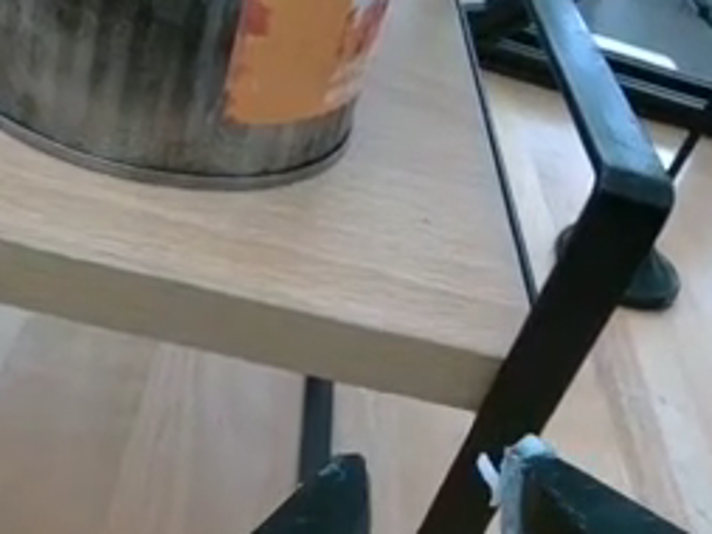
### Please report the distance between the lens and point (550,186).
About 0.550 meters

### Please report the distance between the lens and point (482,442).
About 0.140 meters

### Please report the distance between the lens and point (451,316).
About 0.139 meters

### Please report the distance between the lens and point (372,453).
About 0.321 meters

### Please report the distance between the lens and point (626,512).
About 0.085 meters

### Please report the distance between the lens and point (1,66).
About 0.142 meters

